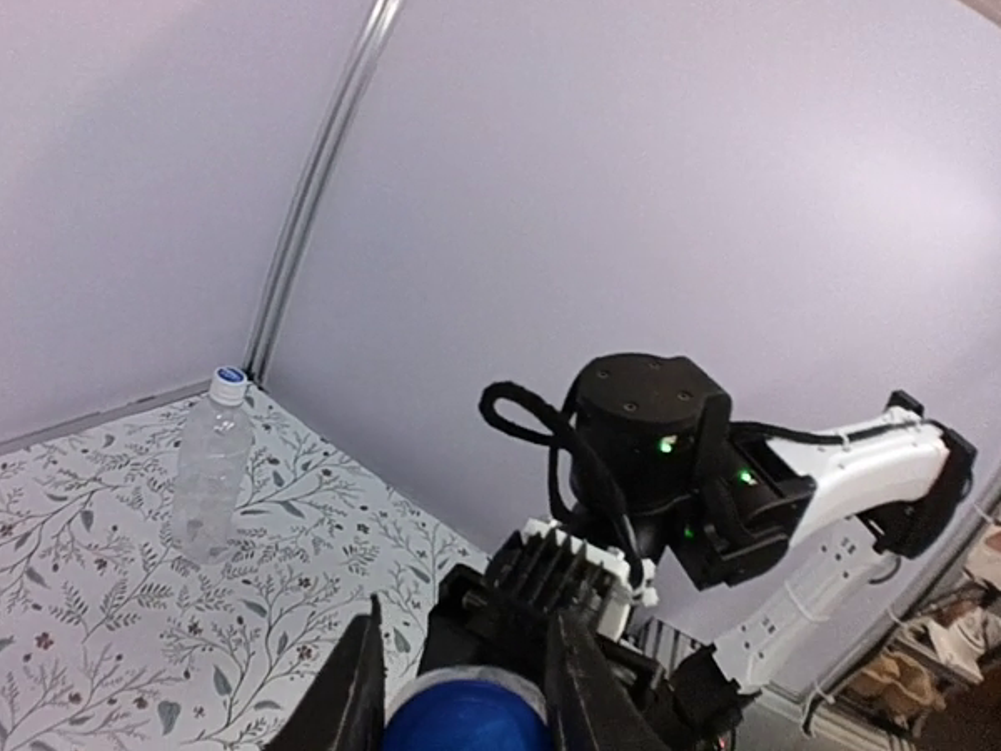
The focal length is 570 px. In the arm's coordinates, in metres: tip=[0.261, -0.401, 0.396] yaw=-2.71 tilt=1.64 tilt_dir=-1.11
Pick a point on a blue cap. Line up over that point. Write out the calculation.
Blue cap: pixel (461, 716)
Spot straight below the gripper: below the picture
Offset right in the picture ≈ -0.007 m
Offset up in the picture ≈ -0.027 m, ignoring height (the point only appears above the landing spot because of the viewpoint)
Picture right, in the arm's axes = (cos(yaw), sin(yaw)) = (cos(-2.71), sin(-2.71)) = (-0.908, -0.418)
Picture up, in the arm's axes = (-sin(yaw), cos(yaw)) = (0.418, -0.908)
Move = offset right × picture right + offset up × picture up = -0.007 × (-0.908, -0.418) + (-0.027) × (0.418, -0.908) = (-0.005, 0.027) m
Goal = tip + move = (0.261, -0.401) + (-0.005, 0.027) = (0.256, -0.374) m
Length of the move = √((-0.005)² + 0.027²) = 0.027 m
Lined up to begin with (within 0.02 m)? 0.027 ≥ 0.02, so no
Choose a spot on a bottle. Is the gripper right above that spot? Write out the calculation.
Bottle: pixel (217, 436)
Spot straight below the gripper: below the picture
Offset right in the picture ≈ -0.134 m
Offset up in the picture ≈ 0.341 m
Picture right, in the arm's axes = (cos(yaw), sin(yaw)) = (cos(-2.71), sin(-2.71)) = (-0.908, -0.418)
Picture up, in the arm's axes = (-sin(yaw), cos(yaw)) = (0.418, -0.908)
Move = offset right × picture right + offset up × picture up = -0.134 × (-0.908, -0.418) + 0.341 × (0.418, -0.908) = (0.264, -0.254) m
Goal = tip + move = (0.261, -0.401) + (0.264, -0.254) = (0.525, -0.655) m
Length of the move = √(0.264² + (-0.254)²) = 0.366 m
Lined up (within 0.02 m)? 0.366 ≥ 0.02, so no
